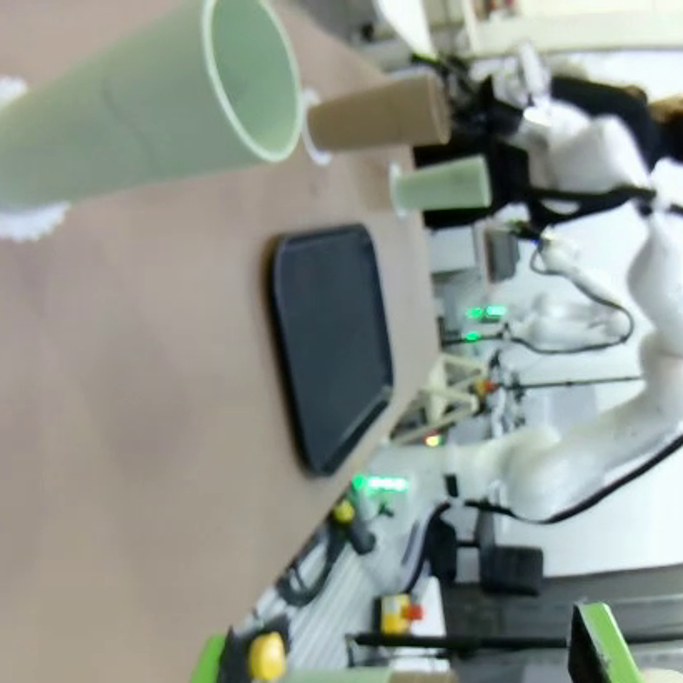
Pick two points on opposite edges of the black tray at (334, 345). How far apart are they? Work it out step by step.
True size ≈ 26.0 cm
Opposite edges: (316, 233), (350, 450)
Size in the image = √((350 - 316)² + (450 - 233)²) = 220 px
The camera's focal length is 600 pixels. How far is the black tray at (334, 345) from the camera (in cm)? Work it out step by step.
Depth = focal length · true size / size in the image = 600 · 26.0 / 220 = 70.9 cm
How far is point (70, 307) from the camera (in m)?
0.345
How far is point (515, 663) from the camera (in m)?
3.421
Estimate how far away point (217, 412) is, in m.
0.494
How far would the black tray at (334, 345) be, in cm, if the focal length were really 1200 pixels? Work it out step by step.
Depth = focal length · true size / size in the image = 1200 · 26.0 / 220 = 141.8 cm
